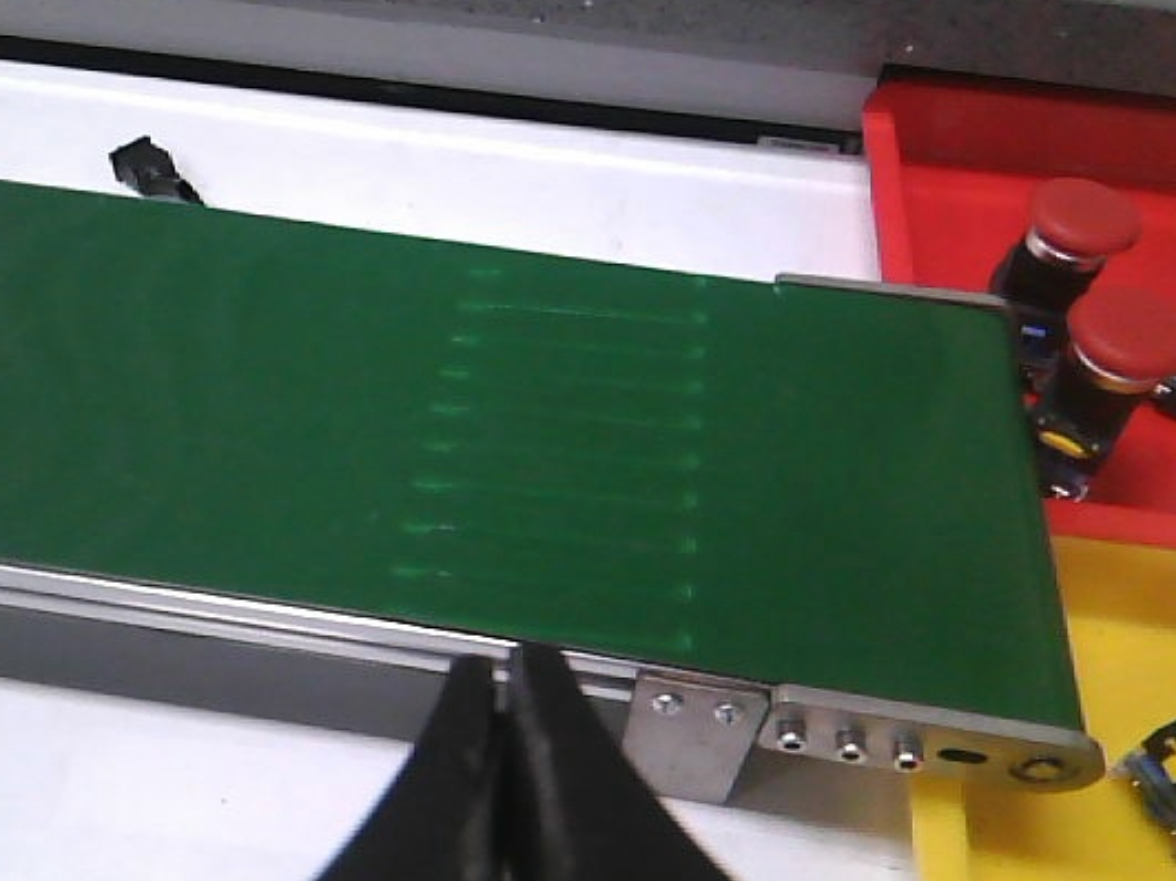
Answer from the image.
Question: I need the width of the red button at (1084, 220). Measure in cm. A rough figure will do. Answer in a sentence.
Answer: The real width of the red button at (1084, 220) is roughly 4 centimetres.

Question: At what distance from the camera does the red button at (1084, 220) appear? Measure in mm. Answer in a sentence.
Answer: Relative to the camera, the red button at (1084, 220) sits at a depth of 376 millimetres.

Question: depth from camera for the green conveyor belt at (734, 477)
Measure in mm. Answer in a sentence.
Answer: The camera is separated from the green conveyor belt at (734, 477) by 314 millimetres.

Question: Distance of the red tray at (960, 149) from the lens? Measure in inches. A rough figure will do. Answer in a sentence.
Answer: Along the camera's viewing axis, the red tray at (960, 149) is 20 inches out.

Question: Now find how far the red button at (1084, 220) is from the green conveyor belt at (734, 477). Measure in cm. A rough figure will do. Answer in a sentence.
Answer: From the green conveyor belt at (734, 477) to the red button at (1084, 220) it is 17 centimetres.

